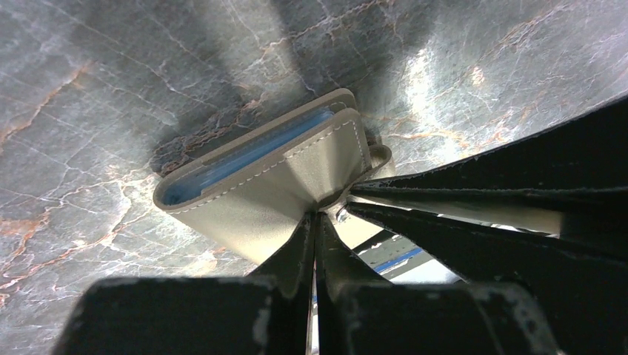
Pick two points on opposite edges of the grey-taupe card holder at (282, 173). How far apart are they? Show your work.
Real span ~ 7.3 cm
Edge pixels: (196, 230), (361, 123)
Span in pixels = sqrt((361 - 196)**2 + (230 - 123)**2) = 197 px
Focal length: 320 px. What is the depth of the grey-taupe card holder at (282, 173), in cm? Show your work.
Distance = focal length * real span / span in pixels = 320 * 7.3 / 197 = 11.9 cm
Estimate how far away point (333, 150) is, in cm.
11.9
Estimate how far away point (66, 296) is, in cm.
15.0
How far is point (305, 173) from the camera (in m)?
0.12
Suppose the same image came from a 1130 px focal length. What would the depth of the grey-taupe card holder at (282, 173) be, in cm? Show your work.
Distance = focal length * real span / span in pixels = 1130 * 7.3 / 197 = 41.9 cm
